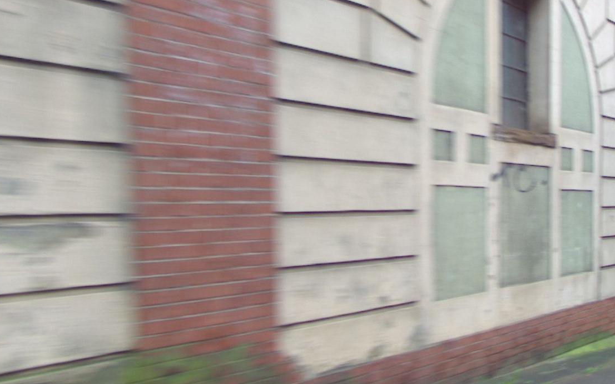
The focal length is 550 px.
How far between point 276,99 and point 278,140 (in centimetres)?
25

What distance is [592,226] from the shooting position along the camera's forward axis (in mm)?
6222

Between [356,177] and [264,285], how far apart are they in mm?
1045

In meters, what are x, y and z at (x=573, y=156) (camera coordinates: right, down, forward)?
(3.00, -0.40, 5.95)

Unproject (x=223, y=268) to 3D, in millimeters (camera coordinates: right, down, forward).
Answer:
(-494, 445, 3388)

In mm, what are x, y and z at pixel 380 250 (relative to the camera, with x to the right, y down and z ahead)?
(559, 426, 4154)

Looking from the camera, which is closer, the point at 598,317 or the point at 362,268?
the point at 362,268

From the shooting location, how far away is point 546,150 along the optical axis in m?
5.61

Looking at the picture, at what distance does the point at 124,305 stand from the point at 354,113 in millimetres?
2000

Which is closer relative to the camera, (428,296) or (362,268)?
(362,268)

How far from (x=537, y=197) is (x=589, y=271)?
4.70ft

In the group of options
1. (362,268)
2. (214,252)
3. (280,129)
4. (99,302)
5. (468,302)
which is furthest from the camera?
(468,302)

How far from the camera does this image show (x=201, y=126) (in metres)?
3.33

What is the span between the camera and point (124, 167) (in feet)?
10.2

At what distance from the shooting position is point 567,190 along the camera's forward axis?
587cm

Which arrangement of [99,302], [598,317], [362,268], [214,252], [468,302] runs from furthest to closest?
[598,317], [468,302], [362,268], [214,252], [99,302]

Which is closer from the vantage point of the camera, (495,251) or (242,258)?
(242,258)

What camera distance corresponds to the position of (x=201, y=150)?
3.33 metres

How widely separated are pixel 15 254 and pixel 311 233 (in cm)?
172

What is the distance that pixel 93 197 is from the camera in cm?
302

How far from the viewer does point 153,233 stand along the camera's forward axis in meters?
3.14

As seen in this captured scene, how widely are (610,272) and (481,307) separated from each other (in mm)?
2663

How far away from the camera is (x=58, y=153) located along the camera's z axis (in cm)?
294
